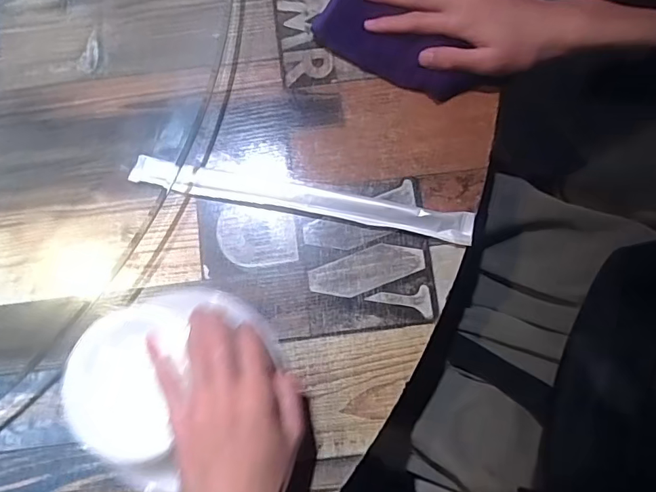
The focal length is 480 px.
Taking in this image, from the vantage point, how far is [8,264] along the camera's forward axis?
434 millimetres

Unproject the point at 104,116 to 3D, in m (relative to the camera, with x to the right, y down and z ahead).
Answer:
(-0.214, -0.123, 0.457)

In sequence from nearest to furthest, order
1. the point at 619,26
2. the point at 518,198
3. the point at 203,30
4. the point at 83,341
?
the point at 83,341 → the point at 619,26 → the point at 203,30 → the point at 518,198

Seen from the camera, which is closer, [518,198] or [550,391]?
[550,391]

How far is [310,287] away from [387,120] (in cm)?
17.5

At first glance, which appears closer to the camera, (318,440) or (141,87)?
(318,440)

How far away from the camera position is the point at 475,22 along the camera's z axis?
43.9 cm

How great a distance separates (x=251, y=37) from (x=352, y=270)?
9.91 inches

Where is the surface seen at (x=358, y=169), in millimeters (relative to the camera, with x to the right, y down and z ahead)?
(29, -72, 449)

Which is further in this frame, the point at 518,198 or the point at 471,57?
the point at 518,198

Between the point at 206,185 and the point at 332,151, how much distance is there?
12.2 cm

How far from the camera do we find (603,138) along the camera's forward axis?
1.117 metres

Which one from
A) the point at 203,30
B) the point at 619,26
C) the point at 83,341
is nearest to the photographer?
the point at 83,341

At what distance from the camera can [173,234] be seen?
1.437 ft

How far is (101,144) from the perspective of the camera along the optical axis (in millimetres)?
452

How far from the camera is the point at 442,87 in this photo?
1.504ft

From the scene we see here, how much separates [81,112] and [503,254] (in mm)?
476

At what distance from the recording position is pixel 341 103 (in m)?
0.459

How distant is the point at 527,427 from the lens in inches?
19.34

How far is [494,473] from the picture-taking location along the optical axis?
20.19 inches

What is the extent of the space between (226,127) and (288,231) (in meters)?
0.119

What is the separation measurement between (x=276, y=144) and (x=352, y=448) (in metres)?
0.281

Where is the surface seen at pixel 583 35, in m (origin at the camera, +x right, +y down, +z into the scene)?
(0.225, -0.185, 0.421)
